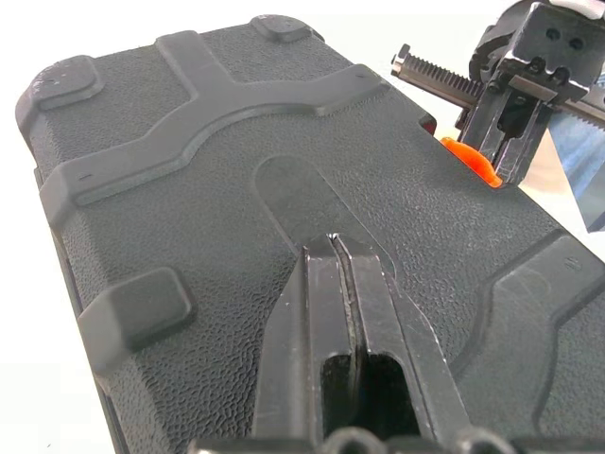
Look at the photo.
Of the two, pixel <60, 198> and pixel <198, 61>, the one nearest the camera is pixel <60, 198>.
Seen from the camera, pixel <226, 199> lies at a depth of 12cm.
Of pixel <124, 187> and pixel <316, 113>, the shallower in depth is pixel <124, 187>.
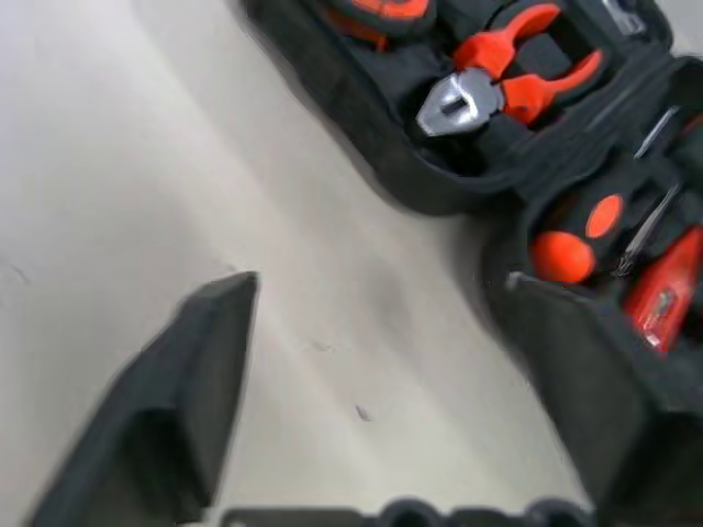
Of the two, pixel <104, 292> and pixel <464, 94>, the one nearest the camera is pixel <104, 292>.
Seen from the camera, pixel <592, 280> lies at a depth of 16cm.
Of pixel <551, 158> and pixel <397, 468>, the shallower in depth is pixel <397, 468>.
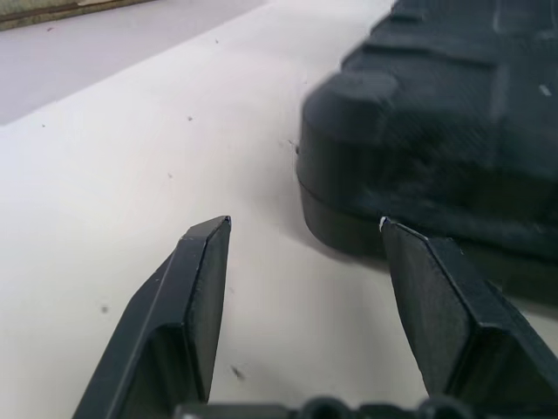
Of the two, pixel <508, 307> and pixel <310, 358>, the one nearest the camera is pixel <508, 307>.
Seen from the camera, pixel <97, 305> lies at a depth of 11cm.
